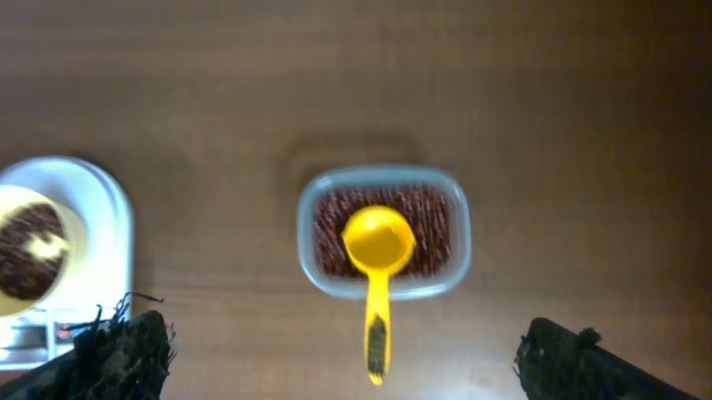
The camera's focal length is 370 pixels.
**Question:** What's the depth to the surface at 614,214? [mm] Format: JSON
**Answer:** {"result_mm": 431}

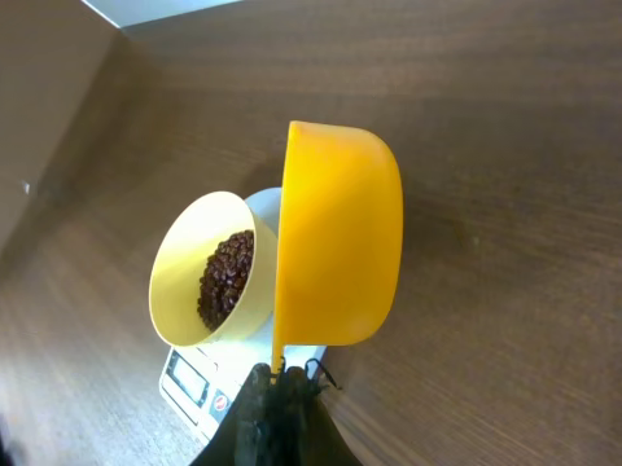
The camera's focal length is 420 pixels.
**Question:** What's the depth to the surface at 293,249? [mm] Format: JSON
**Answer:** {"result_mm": 93}

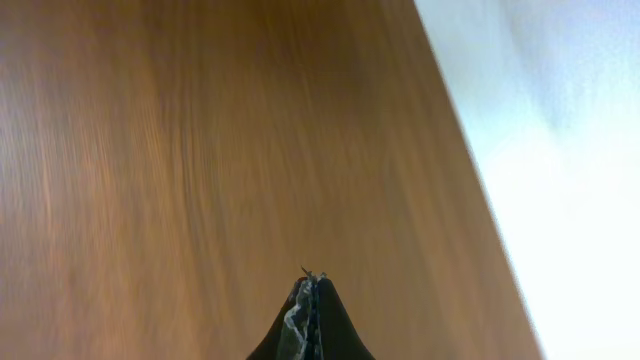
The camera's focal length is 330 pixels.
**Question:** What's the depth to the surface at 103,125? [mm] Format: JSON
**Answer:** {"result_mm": 310}

